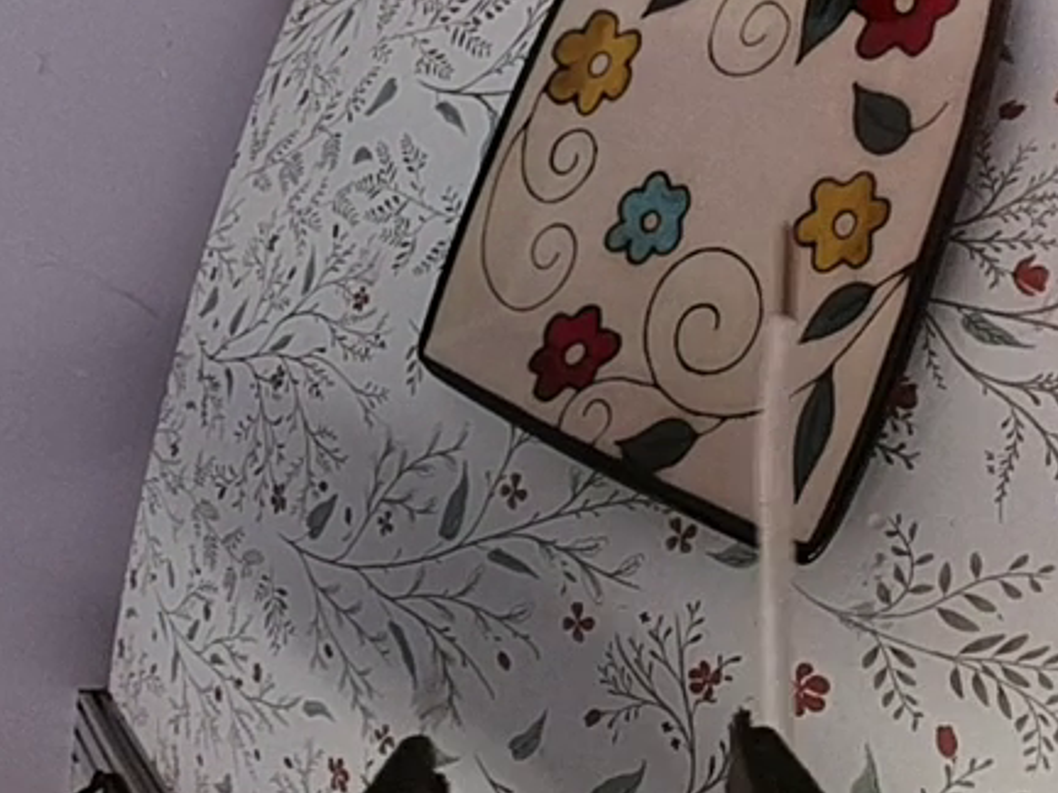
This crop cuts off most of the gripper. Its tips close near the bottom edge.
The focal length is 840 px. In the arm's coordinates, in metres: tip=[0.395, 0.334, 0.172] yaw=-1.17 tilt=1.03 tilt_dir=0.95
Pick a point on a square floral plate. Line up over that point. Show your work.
Square floral plate: pixel (728, 89)
Spot straight below the gripper: (959, 681)
Gap right in the picture: about -0.045 m
Gap up in the picture: about 0.209 m
Picture right, in the arm's axes = (cos(yaw), sin(yaw)) = (cos(-1.17), sin(-1.17)) = (0.390, -0.921)
Picture up, in the arm's axes = (-sin(yaw), cos(yaw)) = (0.921, 0.390)
Move = gap right * picture right + gap up * picture up = -0.045 * (0.390, -0.921) + 0.209 * (0.921, 0.390) = (0.175, 0.123) m
Goal = tip + move = (0.395, 0.334) + (0.175, 0.123) = (0.570, 0.457) m
Length of the move = sqrt(0.175^2 + 0.123^2) = 0.214 m
Lined up before moving (within 0.02 m)? 0.214 >= 0.02, so no
